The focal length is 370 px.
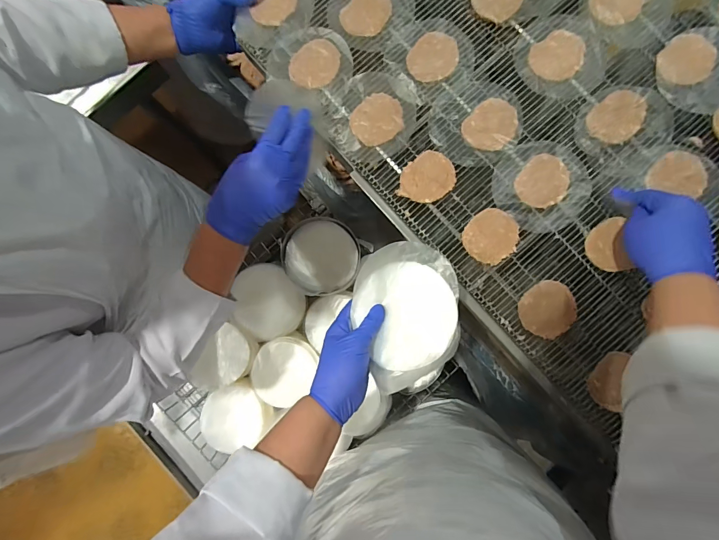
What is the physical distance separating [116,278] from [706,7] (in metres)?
0.832

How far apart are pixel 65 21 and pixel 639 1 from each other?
75.8cm

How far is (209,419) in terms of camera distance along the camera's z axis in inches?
27.61

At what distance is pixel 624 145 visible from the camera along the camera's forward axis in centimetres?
48.6

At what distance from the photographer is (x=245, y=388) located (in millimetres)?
710

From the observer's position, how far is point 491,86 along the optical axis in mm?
504

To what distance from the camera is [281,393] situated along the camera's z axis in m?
0.707

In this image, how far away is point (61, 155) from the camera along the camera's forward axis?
0.393 m

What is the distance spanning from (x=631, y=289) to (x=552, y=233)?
0.119 m

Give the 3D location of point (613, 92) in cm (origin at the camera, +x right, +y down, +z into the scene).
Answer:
(33.9, -23.7, 48.9)

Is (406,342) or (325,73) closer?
(406,342)

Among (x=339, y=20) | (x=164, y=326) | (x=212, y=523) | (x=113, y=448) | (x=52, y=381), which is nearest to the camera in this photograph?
(x=212, y=523)

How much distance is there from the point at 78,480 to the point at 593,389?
1961 millimetres

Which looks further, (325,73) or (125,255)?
(325,73)

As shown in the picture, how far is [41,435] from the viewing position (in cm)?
34.6

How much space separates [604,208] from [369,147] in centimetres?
32.1

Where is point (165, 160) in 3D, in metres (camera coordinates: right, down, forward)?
(-0.567, -0.319, 1.074)

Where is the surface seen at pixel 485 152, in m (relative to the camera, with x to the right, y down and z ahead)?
(0.170, -0.158, 0.495)

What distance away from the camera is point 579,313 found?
1.565 feet

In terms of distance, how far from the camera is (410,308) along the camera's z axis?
432mm

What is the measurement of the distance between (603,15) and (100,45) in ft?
2.234

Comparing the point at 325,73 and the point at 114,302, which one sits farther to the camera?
the point at 325,73

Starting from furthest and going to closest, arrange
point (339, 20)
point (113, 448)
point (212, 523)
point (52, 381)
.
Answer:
point (113, 448) > point (339, 20) > point (52, 381) > point (212, 523)
